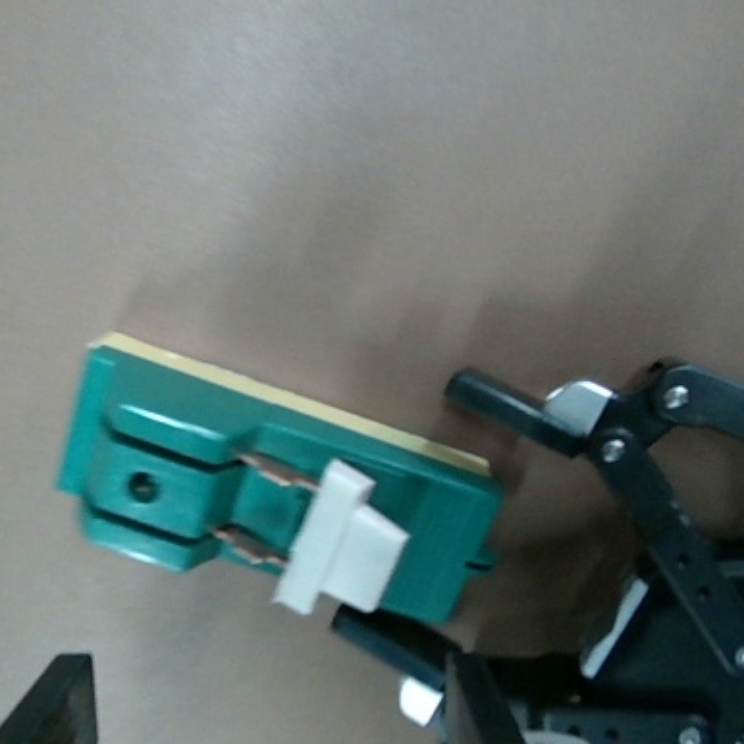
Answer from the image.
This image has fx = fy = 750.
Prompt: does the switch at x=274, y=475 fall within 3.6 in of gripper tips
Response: Yes

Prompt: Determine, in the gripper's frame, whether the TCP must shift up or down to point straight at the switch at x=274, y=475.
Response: Up

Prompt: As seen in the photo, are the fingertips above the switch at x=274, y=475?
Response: No

